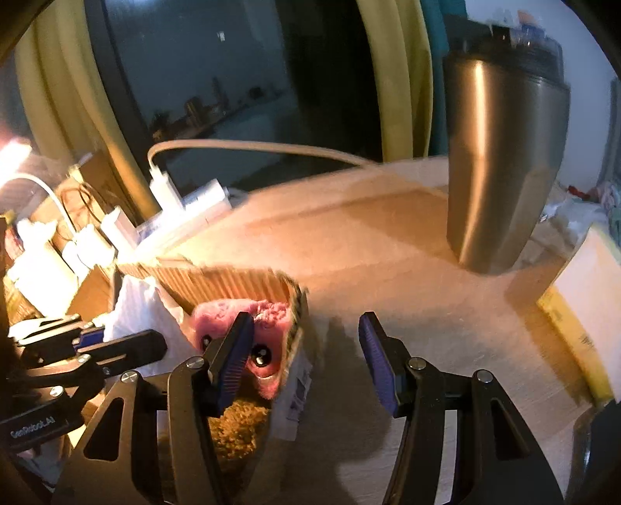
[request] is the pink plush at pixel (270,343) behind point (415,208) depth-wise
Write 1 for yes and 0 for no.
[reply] 0
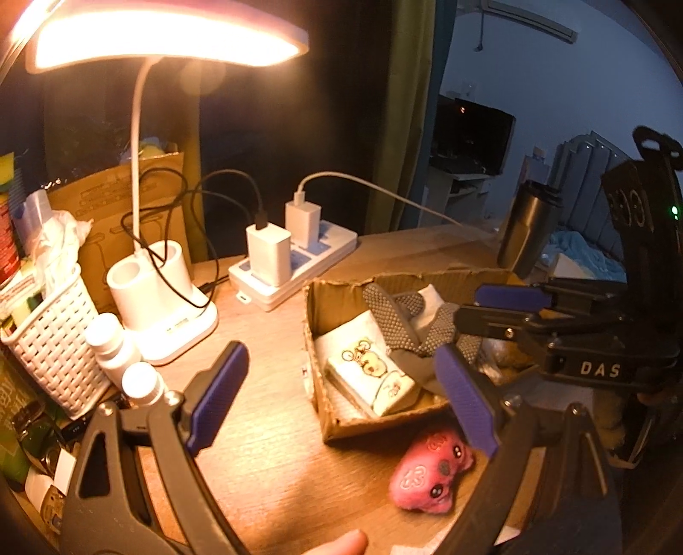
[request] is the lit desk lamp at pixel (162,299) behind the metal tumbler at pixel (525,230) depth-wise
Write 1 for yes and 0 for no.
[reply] 0
